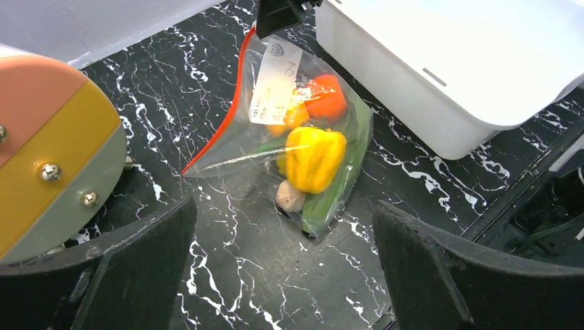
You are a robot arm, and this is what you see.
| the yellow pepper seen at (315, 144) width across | 71 mm |
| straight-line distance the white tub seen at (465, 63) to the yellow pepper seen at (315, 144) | 229 mm |
